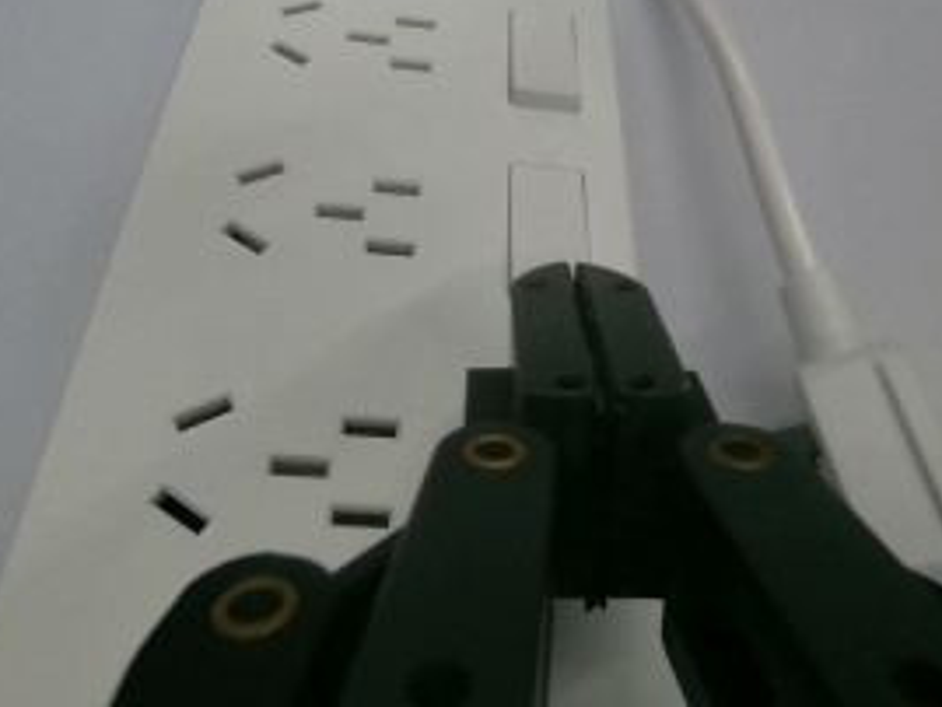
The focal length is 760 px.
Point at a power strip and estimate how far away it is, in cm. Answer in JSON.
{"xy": [278, 323], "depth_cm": 11.3}
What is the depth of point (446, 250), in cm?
12.5
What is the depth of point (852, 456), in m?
0.11
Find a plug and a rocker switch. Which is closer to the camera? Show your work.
Plug: at (887, 435), depth: about 10.7 cm
Rocker switch: at (548, 215), depth: about 13.2 cm
Depths: 10.7 < 13.2
Closer to the camera: plug
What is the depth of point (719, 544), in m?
0.06
